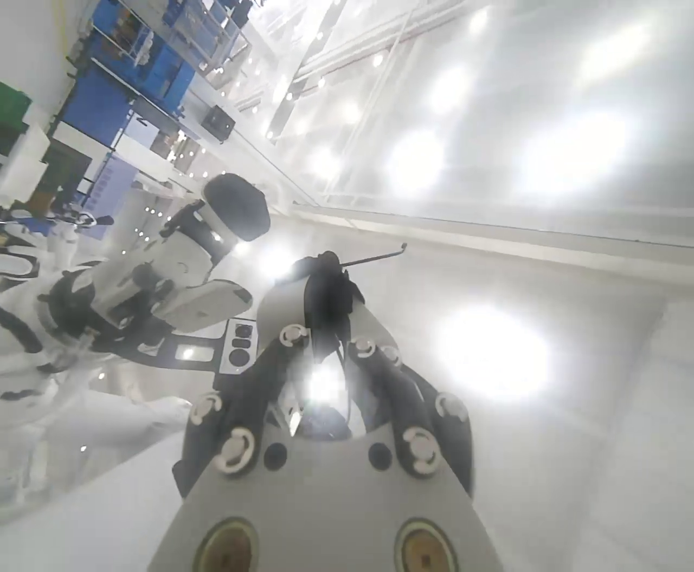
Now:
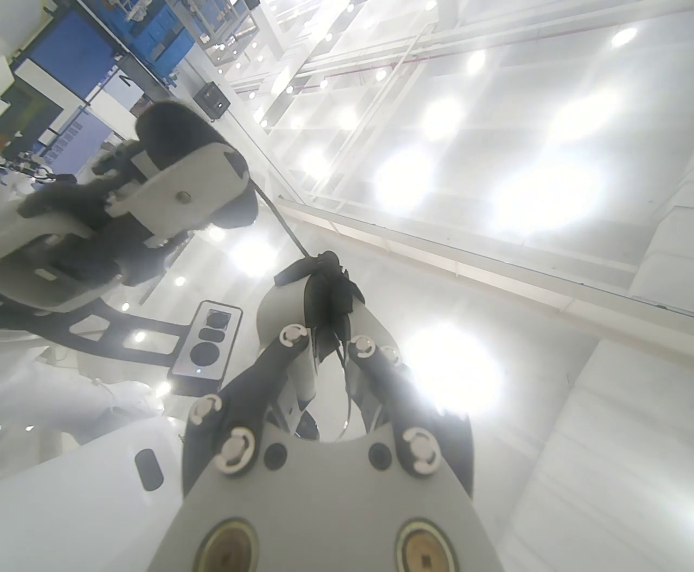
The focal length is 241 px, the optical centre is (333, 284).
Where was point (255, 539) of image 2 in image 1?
on the gripper
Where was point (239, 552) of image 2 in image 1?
on the gripper
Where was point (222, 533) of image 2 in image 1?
on the gripper
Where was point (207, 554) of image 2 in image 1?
on the gripper
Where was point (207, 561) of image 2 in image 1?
on the gripper
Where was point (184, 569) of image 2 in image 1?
on the gripper
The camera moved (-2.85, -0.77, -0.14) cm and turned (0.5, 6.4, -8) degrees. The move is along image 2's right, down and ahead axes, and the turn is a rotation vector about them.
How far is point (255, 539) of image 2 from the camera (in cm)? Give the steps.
Same point in image 1: it moves with the camera, so can't triangulate
Depth by eye ≈ 4.8 cm
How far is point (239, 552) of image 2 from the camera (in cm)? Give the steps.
Same point in image 1: it moves with the camera, so can't triangulate
Depth by eye ≈ 4.7 cm
